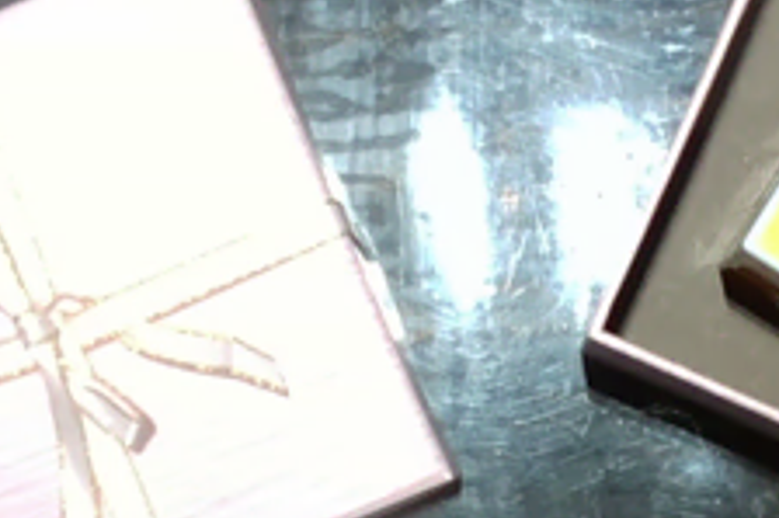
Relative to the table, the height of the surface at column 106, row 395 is 3.8 cm.
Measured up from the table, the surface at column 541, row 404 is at 0.0 cm.
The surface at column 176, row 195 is 3.2 cm above the table.
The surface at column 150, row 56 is 3.2 cm above the table.
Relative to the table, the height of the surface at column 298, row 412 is 3.1 cm.
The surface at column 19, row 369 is 3.3 cm above the table.
